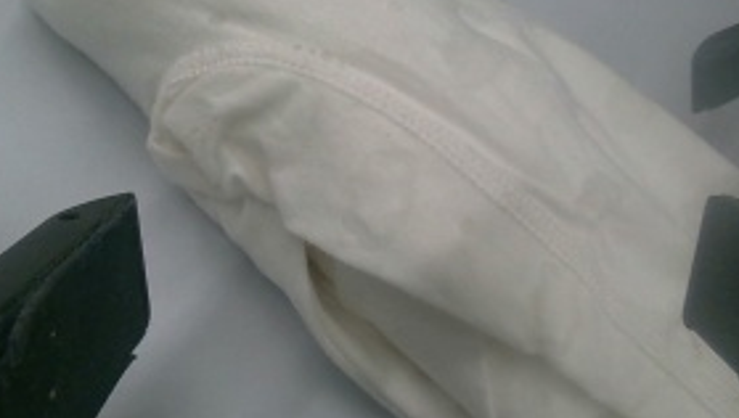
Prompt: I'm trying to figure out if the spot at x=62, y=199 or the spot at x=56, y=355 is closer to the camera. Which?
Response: The spot at x=56, y=355.

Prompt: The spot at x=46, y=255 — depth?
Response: Roughly 70 millimetres.

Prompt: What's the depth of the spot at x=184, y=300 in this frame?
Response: Roughly 128 millimetres.

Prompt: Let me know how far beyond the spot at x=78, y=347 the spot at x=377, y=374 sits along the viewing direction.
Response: Roughly 51 millimetres.

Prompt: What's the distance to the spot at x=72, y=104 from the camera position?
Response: Roughly 143 millimetres.

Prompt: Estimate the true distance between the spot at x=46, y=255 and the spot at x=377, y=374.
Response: Roughly 74 millimetres.

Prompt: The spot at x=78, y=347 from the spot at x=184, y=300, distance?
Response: Roughly 55 millimetres.

